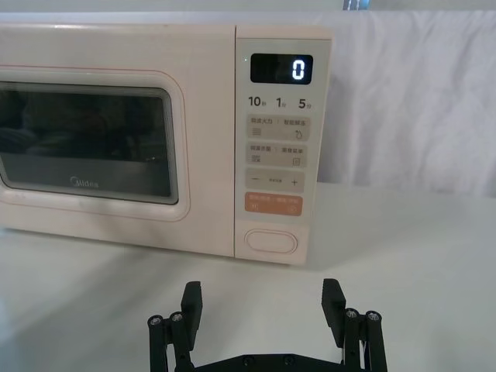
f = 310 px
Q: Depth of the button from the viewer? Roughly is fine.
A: around 33 cm
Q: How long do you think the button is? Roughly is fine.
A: around 6 cm
